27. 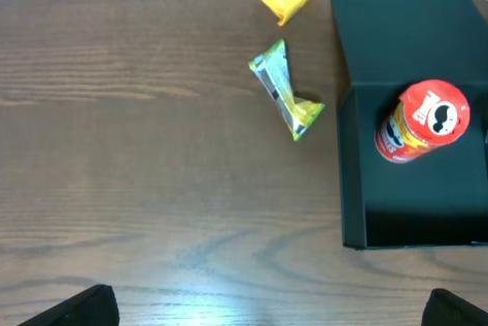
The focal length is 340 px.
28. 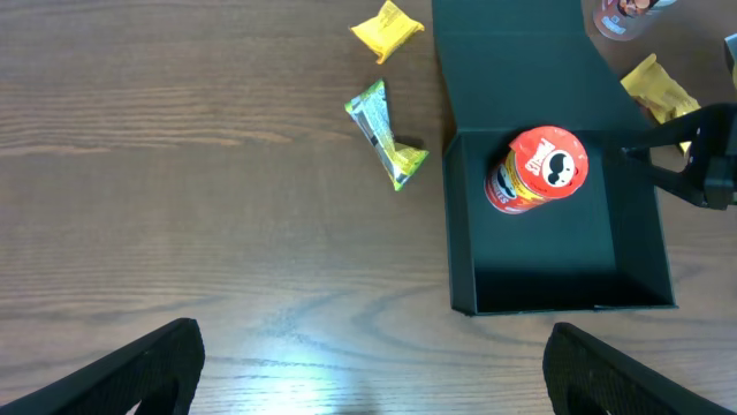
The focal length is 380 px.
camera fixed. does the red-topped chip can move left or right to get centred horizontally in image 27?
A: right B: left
B
